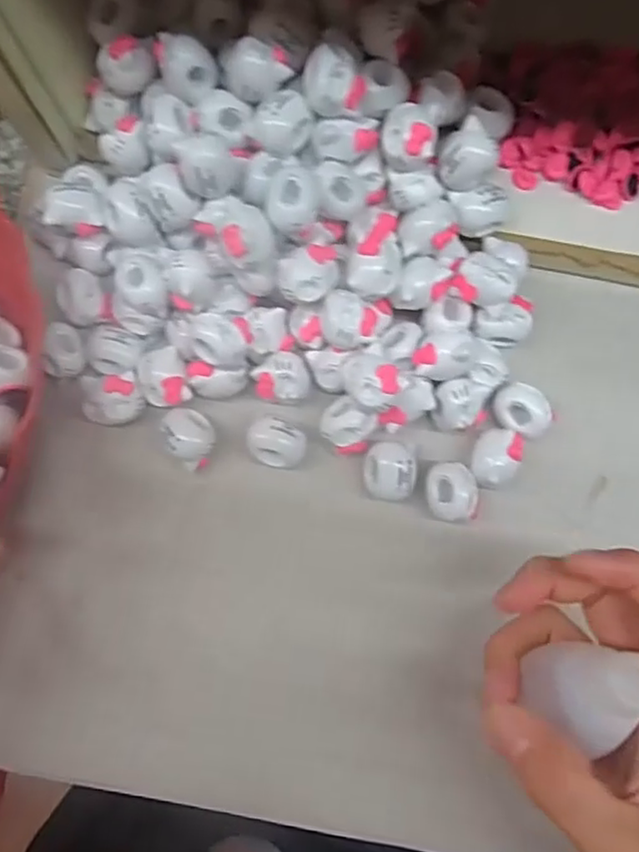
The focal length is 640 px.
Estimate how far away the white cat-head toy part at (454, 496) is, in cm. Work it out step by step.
Opposite edges: (451, 462), (451, 523)
True span ≈ 2.6 cm
Span in the image = 523 - 462 = 61 px
Depth = focal length * true span / span in the image = 640 * 2.6 / 61 = 27.3 cm
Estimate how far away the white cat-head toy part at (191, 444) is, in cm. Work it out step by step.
Opposite edges: (190, 408), (190, 471)
True span ≈ 2.7 cm
Span in the image = 471 - 408 = 63 px
Depth = focal length * true span / span in the image = 640 * 2.7 / 63 = 27.4 cm
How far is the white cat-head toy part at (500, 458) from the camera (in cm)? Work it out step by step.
Opposite edges: (496, 428), (496, 487)
True span ≈ 2.6 cm
Span in the image = 487 - 428 = 59 px
Depth = focal length * true span / span in the image = 640 * 2.6 / 59 = 28.2 cm
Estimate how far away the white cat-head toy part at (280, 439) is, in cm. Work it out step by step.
Opposite edges: (246, 442), (307, 442)
True span ≈ 2.6 cm
Span in the image = 307 - 246 = 61 px
Depth = focal length * true span / span in the image = 640 * 2.6 / 61 = 27.3 cm
